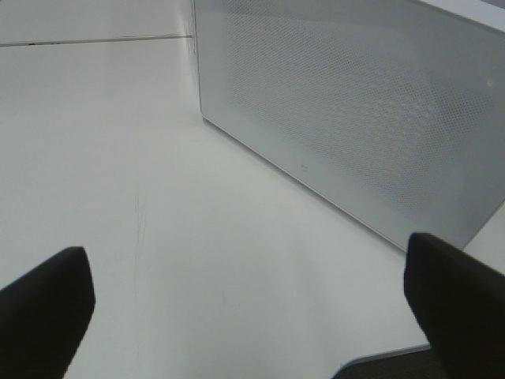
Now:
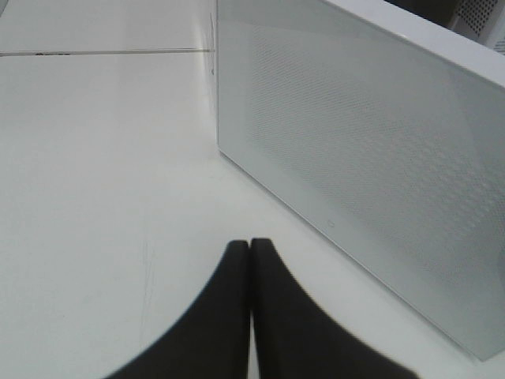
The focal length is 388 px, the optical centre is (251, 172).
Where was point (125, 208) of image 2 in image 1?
[117, 170]
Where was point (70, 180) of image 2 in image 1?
[63, 147]
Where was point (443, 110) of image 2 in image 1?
[396, 38]
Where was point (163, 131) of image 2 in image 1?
[150, 105]
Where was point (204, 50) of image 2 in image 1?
[187, 36]
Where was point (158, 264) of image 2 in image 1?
[149, 216]
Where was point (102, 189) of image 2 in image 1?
[93, 154]
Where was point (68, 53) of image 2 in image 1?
[56, 40]
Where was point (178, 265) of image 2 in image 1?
[168, 216]
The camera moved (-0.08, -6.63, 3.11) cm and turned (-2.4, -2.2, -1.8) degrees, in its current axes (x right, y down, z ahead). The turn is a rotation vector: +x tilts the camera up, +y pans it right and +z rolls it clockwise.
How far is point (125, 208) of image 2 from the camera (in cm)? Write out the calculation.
In image 1: (117, 170)
Lens distortion: small
Corrected for the turn = (117, 170) rotated by (2.4, 2.2, 1.8) degrees = (134, 150)
Parallax in y = 150 − 208 = -58 px
Pixels from centre = 150 − 172 = -22 px
Depth = (focal length × move down − pixels from centre × move ahead) ÷ parallax = (388 × (-6.63) − (-22) × 3.11) ÷ (-58) = (-2572.44 − (-68.42)) ÷ (-58) = -2504.02 ÷ (-58) = 43.2 cm
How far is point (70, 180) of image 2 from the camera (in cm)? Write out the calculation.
In image 1: (63, 147)
Lens distortion: small
Corrected for the turn = (63, 147) rotated by (2.4, 2.2, 1.8) degrees = (81, 126)
Parallax in y = 126 − 180 = -54 px
Pixels from centre = 126 − 172 = -46 px
Depth = (focal length × move down − pixels from centre × move ahead) ÷ parallax = (388 × (-6.63) − (-46) × 3.11) ÷ (-54) = (-2572.44 − (-143.06)) ÷ (-54) = -2429.38 ÷ (-54) = 45.0 cm
